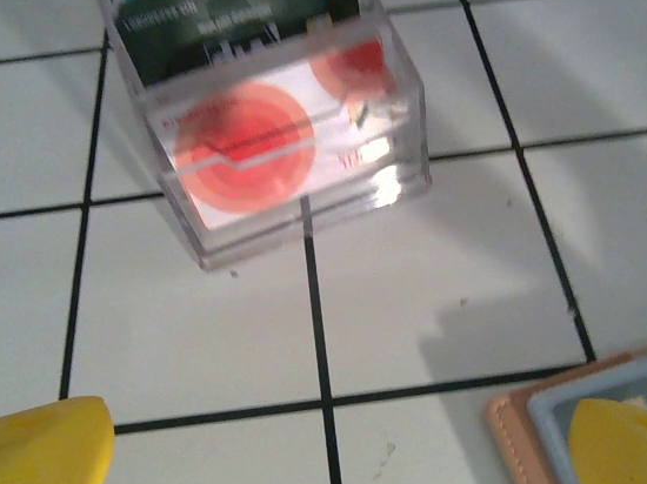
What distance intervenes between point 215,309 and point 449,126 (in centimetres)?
13.6

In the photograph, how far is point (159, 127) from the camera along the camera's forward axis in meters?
0.163

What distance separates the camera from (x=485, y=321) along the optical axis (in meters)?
0.178

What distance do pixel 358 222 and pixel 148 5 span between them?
0.378 feet

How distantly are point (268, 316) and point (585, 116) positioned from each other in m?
0.173

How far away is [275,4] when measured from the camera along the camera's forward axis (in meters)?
0.183

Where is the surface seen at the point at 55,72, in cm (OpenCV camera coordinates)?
(-14.4, -9.1, 25.3)

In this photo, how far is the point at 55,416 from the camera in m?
0.080

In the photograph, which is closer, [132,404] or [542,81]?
[132,404]

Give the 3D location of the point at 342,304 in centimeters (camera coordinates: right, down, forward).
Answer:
(0.8, 2.5, 18.5)

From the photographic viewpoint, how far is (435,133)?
218 mm

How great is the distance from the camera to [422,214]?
0.656ft

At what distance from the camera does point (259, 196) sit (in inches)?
7.38

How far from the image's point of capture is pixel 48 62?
256 mm

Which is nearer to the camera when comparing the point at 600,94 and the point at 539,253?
the point at 539,253

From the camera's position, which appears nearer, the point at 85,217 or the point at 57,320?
the point at 57,320

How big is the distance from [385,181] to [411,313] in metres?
0.057
